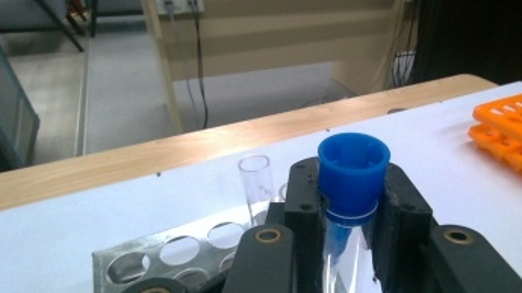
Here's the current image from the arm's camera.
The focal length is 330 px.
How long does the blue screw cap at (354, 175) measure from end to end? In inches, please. 1.1 inches.
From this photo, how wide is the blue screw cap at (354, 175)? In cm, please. Somewhere near 1.8 centimetres.
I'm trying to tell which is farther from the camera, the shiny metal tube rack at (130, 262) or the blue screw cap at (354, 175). That's the shiny metal tube rack.
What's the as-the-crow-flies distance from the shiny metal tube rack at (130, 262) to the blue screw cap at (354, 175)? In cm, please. Roughly 12.4 centimetres in a straight line.
